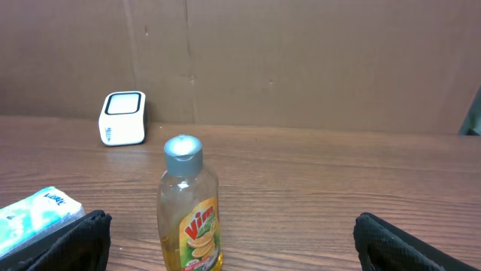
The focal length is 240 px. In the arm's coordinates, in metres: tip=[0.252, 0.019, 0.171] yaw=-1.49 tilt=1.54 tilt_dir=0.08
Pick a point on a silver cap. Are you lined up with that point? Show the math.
Silver cap: at (184, 157)
Where the gripper would land if lowered straight down: below the picture
Error right in the picture ≈ -0.042 m
Error up in the picture ≈ 0.094 m
Picture right, in the arm's axes = (cos(yaw), sin(yaw)) = (cos(-1.49), sin(-1.49)) = (0.081, -0.997)
Picture up, in the arm's axes = (-sin(yaw), cos(yaw)) = (0.997, 0.081)
Move = error right × picture right + error up × picture up = -0.042 × (0.081, -0.997) + 0.094 × (0.997, 0.081) = (0.090, 0.049) m
Target = tip + move = (0.252, 0.019) + (0.090, 0.049) = (0.342, 0.068) m
Distance to move = √(0.090² + 0.049²) = 0.102 m
Lined up (within 0.02 m)? 0.102 ≥ 0.02, so no
